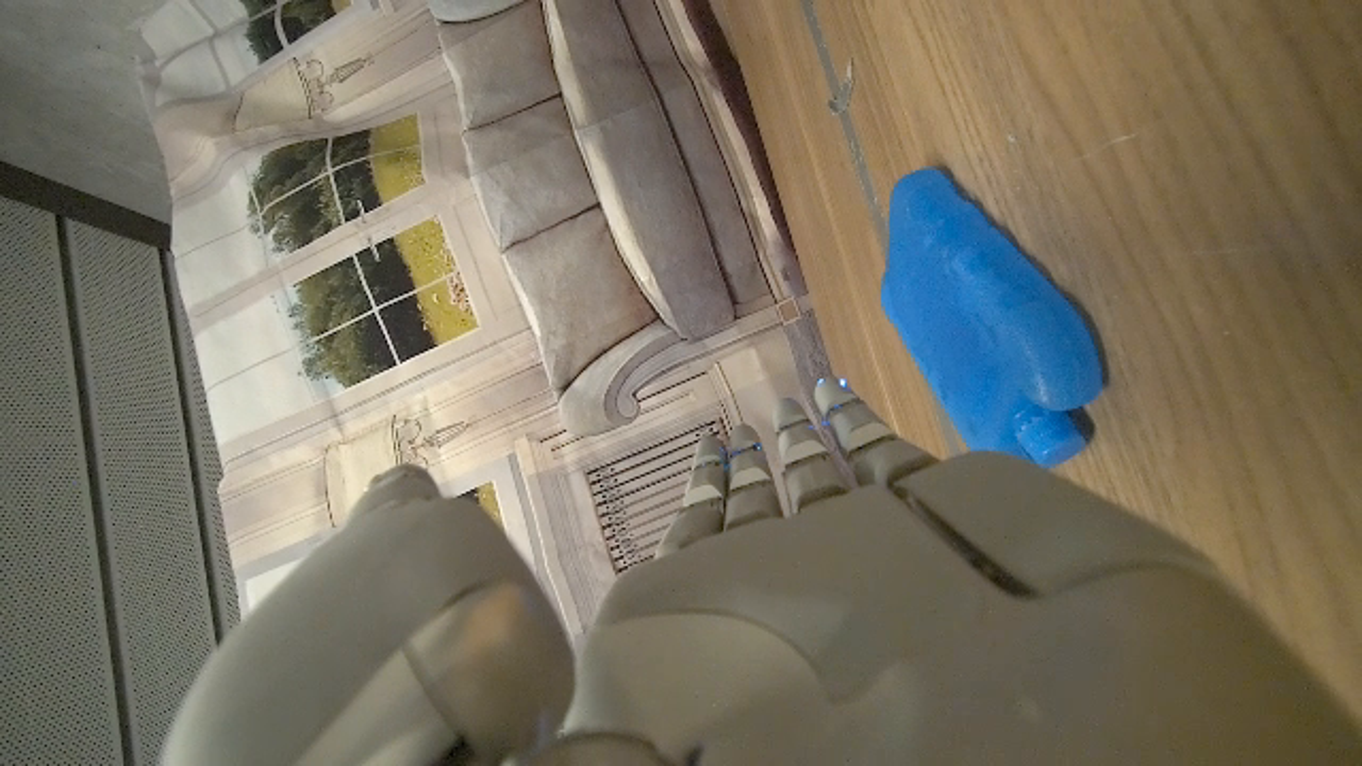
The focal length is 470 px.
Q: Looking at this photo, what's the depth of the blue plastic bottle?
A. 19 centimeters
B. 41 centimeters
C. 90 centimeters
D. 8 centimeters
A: A.
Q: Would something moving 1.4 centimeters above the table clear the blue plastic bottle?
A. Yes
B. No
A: B.
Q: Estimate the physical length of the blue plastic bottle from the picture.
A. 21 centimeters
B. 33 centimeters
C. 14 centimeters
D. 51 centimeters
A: C.
